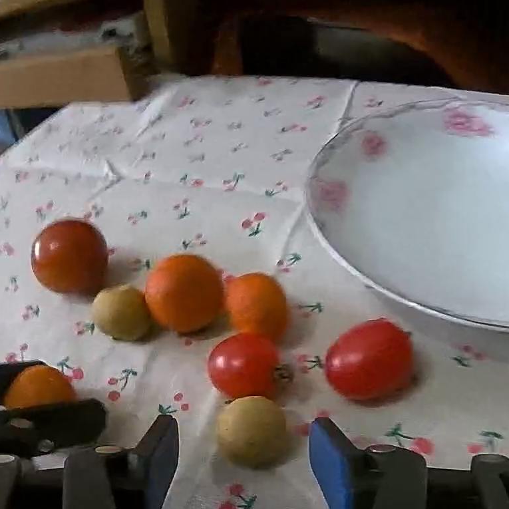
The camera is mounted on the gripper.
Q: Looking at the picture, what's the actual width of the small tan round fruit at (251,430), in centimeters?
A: approximately 2.8 centimeters
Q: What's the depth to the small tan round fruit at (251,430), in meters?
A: approximately 0.168 meters
